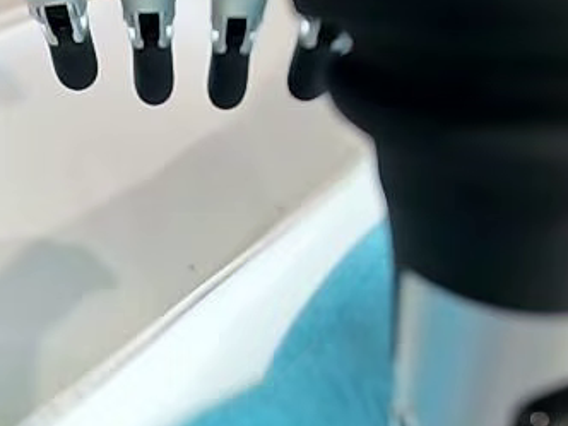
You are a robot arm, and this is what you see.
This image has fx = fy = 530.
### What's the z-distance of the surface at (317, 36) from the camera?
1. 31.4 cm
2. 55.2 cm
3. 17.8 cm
3. 17.8 cm

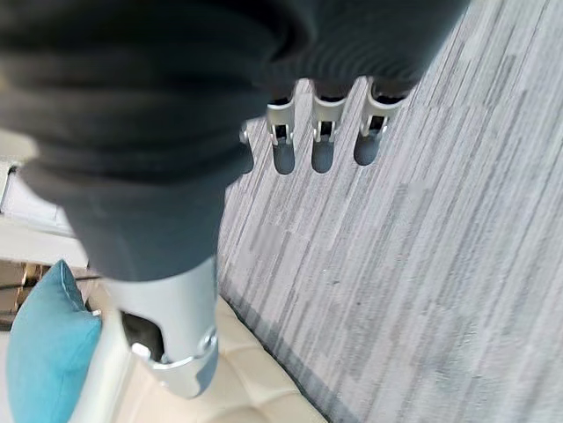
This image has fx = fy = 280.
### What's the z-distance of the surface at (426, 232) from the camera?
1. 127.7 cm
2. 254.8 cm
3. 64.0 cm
3. 64.0 cm

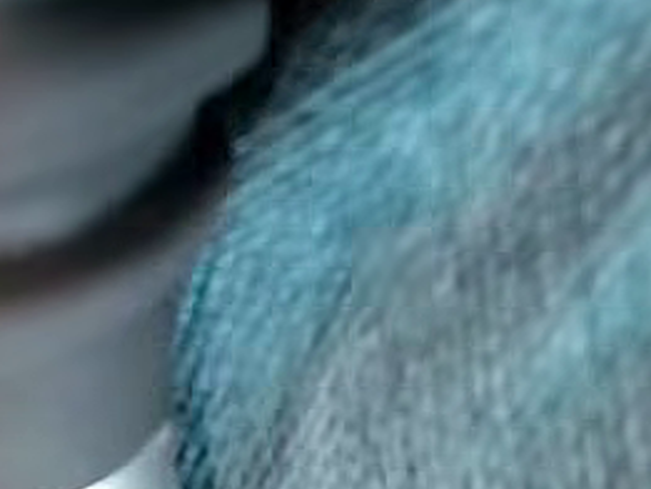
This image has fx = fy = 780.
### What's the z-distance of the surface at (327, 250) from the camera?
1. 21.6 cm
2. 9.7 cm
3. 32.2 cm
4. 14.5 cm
2. 9.7 cm

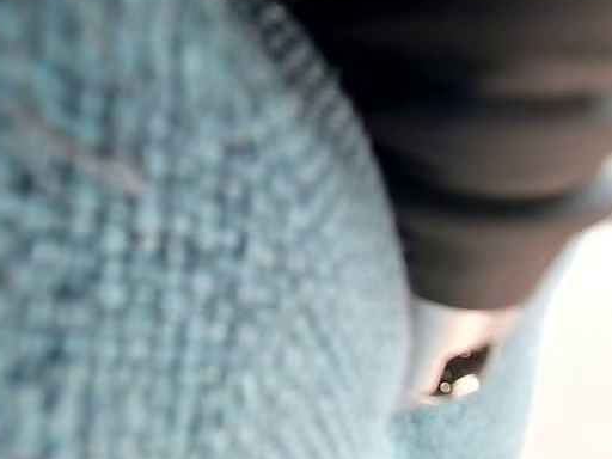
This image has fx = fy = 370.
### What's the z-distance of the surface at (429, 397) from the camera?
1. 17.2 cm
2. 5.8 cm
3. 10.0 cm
3. 10.0 cm

